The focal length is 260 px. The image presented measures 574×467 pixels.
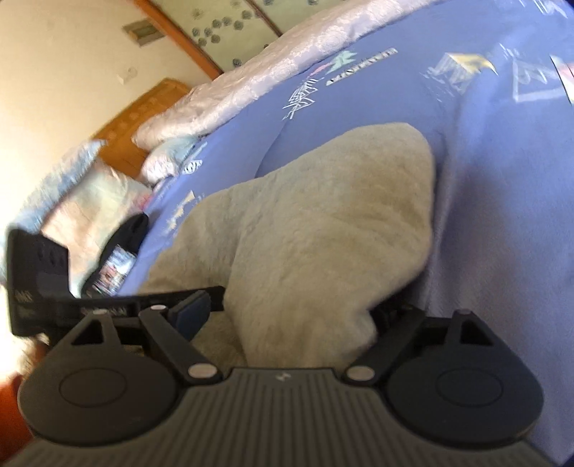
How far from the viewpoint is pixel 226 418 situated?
0.042m

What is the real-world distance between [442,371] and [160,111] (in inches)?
71.60

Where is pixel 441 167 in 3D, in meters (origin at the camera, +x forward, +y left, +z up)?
(0.162, -0.115, 0.045)

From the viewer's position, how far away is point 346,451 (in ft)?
0.111

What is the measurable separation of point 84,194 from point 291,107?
75.6 centimetres

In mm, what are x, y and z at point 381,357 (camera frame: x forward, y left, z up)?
(61, -26, -33)

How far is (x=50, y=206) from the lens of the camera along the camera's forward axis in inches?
24.86

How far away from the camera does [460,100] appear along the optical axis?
0.676ft

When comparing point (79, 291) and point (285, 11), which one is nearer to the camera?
point (79, 291)

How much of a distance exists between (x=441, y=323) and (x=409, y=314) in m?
0.012

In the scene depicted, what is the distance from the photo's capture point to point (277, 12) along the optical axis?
159.7 cm

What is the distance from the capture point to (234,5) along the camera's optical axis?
1.578 m

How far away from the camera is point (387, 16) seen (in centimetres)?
52.3

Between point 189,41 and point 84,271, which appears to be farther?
point 189,41

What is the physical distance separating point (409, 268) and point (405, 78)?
0.337 metres

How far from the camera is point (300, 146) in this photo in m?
0.373

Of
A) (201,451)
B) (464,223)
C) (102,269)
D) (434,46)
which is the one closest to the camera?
(201,451)

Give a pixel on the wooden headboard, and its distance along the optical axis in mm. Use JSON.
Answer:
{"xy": [143, 107], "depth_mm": 1411}

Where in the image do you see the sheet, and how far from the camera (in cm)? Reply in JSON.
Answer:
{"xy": [502, 200], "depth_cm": 12.5}
